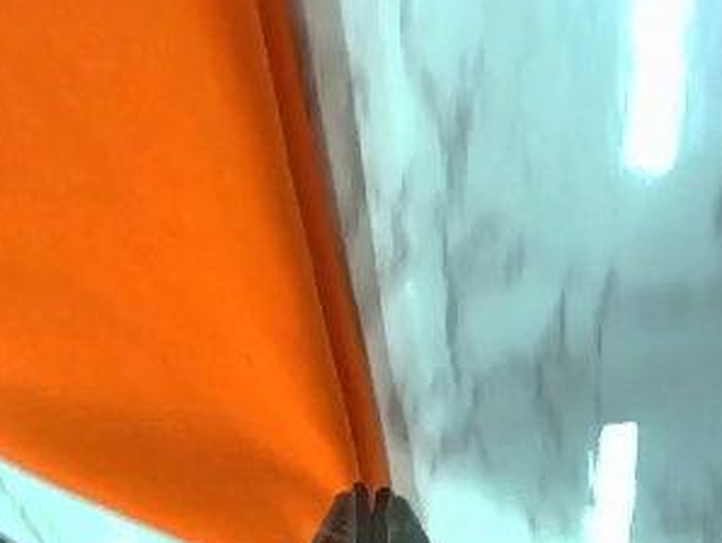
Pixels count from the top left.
Prompt: The white marble tabletop at 706,287 closer than 30 centimetres to the lens?
1) Yes
2) No
Response: 1

Prompt: Check whether the distance from the camera to the point at 483,338 exceeds 30 centimetres.
1) No
2) Yes
Response: 1

Prompt: Tell me how far into the scene the point at 27,539 sits, measured from the camera.
1) 69 centimetres
2) 14 centimetres
3) 32 centimetres
Response: 3

Prompt: Estimate how far from the lens the point at 665,444 is.
1) 7 centimetres
2) 13 centimetres
3) 24 centimetres
Response: 2

Prompt: hey which is further back, the point at 313,246 or the point at 628,42
1) the point at 313,246
2) the point at 628,42
Response: 1

Prompt: What depth would a depth sensor at the camera report for the point at 180,246?
1) 15 centimetres
2) 52 centimetres
3) 95 centimetres
4) 28 centimetres
Response: 1

Prompt: What's the z-distance of the point at 32,190 from the camera?
1) 17 centimetres
2) 52 centimetres
3) 30 centimetres
Response: 1

Prompt: Can you estimate how far the point at 483,338 is from the white marble tabletop at 706,287?
1) 7 centimetres
2) 2 centimetres
3) 1 centimetre
4) 4 centimetres
Response: 4

